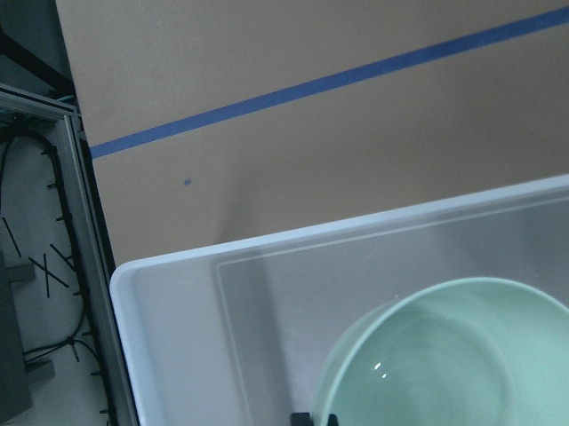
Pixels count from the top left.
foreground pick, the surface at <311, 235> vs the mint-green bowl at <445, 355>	surface at <311, 235>
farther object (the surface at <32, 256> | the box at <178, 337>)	surface at <32, 256>
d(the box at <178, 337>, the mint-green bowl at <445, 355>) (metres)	0.196
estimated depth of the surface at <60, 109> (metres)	1.165
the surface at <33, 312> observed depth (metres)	1.249
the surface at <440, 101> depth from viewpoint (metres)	0.275
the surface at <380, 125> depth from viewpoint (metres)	0.284
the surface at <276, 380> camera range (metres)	0.304
